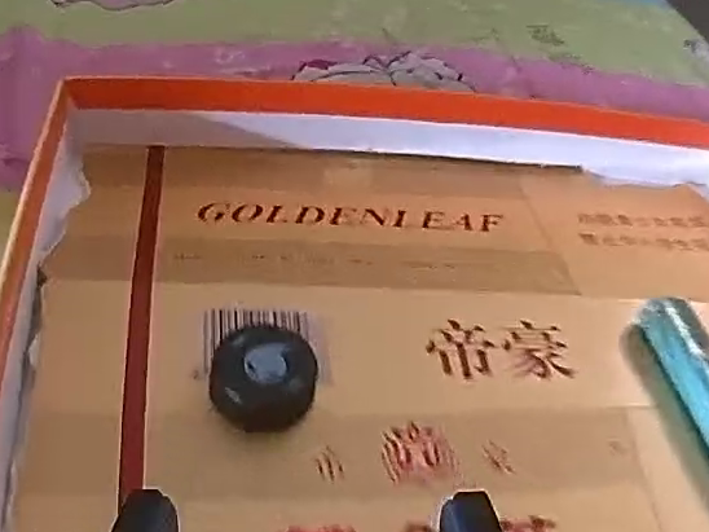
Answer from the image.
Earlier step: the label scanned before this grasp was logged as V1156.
What distance is the black round cap at 261,377 from the camera at (cm)?
The depth is 21.6 centimeters.

will need to grip the black round cap at 261,377, how wide is it
Measure in cm.
About 3.0 centimeters, judging by the image.

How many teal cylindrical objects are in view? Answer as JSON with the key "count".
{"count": 1}

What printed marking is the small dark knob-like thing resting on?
A barcode

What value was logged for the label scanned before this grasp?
V1156

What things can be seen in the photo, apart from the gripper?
Shallow box, black round object, teal cylindrical object, colourful cloth

